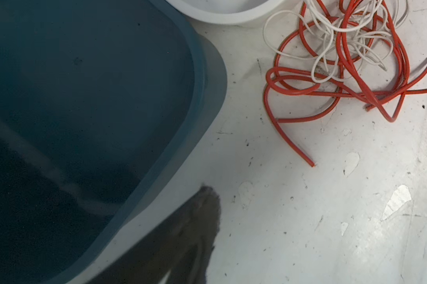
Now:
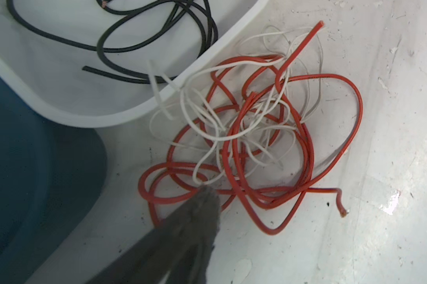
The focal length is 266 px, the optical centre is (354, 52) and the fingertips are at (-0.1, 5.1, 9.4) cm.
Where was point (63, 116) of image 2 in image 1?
[198, 12]
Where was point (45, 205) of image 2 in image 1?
[204, 89]
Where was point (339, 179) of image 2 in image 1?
out of view
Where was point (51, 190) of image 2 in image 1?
[205, 76]
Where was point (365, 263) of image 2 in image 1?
out of view
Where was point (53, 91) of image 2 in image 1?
out of view
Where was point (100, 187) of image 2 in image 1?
[225, 90]
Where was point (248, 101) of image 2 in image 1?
[350, 5]
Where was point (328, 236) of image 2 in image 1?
[425, 134]
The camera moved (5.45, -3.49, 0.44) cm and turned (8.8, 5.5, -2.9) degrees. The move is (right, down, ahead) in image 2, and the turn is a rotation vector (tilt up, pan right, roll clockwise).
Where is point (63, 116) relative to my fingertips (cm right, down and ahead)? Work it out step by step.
In image 1: (198, 12)
Lens distortion: small
With the camera's turn undone = (198, 12) rotated by (-8.8, -5.5, 2.9) degrees = (165, 43)
Parallax in x = 165 - 63 = 102 px
Pixels from centre = 165 - 354 = -189 px
Depth = (focal length * move right - pixels from centre * move ahead) / parallax = (266 * 5.45 - (-189) * 0.44) / 102 = (1449.7 - (-83.16)) / 102 = 1532.86 / 102 = 15.0 cm
Right of the camera ~ -16.5 cm
Down from the camera ~ 3.4 cm
Offset = (right, down, depth) - fingertips = (-16.5, 3.4, 15.0) - (-0.1, 5.1, 9.4) = (-16.4, -1.7, 5.6) cm
Between the fingers? no
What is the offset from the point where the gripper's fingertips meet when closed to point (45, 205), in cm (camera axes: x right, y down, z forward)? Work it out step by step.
In image 1: (204, 89)
Lens distortion: small
With the camera's turn undone = (204, 89) rotated by (-8.8, -5.5, 2.9) degrees = (159, 127)
Parallax in x = 159 - 45 = 114 px
Pixels from centre = 159 - 354 = -195 px
Depth = (focal length * move right - pixels from centre * move ahead) / parallax = (266 * 5.45 - (-195) * 0.44) / 114 = (1449.7 - (-85.8)) / 114 = 1535.5 / 114 = 13.5 cm
Right of the camera ~ -15.8 cm
Down from the camera ~ 7.3 cm
Offset = (right, down, depth) - fingertips = (-15.8, 7.3, 13.5) - (-0.1, 5.1, 9.4) = (-15.7, 2.2, 4.1) cm
Between the fingers? no
